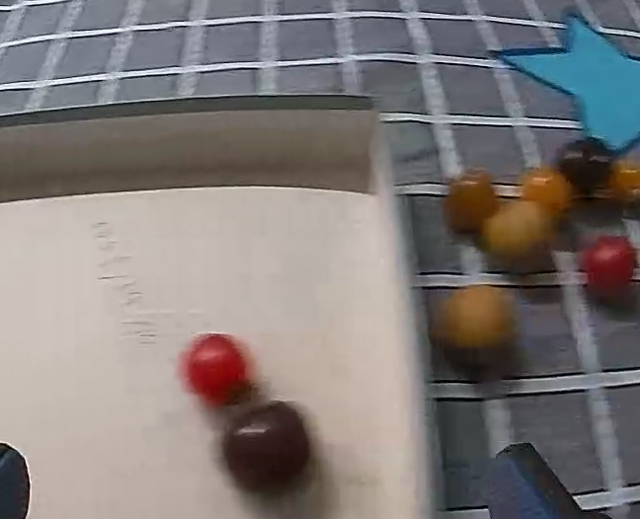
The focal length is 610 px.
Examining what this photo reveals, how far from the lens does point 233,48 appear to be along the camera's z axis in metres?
0.297

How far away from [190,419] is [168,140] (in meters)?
0.111

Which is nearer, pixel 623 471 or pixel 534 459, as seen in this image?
pixel 534 459

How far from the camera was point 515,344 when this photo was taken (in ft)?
0.680

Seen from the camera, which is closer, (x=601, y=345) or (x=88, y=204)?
(x=601, y=345)

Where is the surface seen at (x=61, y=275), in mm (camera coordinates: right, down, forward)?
(-97, 6, 214)

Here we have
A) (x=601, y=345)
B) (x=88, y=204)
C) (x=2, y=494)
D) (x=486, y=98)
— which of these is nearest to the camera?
(x=2, y=494)

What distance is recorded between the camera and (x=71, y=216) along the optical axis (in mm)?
230

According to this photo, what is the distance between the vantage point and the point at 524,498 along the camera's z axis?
0.097 m

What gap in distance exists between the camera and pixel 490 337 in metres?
0.187

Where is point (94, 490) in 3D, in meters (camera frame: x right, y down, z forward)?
(-0.069, 0.072, 0.170)

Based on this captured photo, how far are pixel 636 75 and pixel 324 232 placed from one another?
21.3cm

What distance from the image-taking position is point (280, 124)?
232 mm

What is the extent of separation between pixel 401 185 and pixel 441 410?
0.315 feet

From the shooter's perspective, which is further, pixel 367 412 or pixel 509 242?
pixel 509 242

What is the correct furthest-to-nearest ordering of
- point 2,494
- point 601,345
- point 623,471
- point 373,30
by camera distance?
point 373,30
point 601,345
point 623,471
point 2,494

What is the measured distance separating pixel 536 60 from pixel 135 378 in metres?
0.254

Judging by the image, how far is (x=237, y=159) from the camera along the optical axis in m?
0.240

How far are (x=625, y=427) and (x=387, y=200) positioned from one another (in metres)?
0.116

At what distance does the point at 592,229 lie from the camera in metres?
0.237

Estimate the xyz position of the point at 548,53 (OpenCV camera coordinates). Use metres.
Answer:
(0.127, -0.112, 0.305)

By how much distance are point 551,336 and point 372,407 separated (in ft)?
0.238

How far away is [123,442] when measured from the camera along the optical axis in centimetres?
17.9
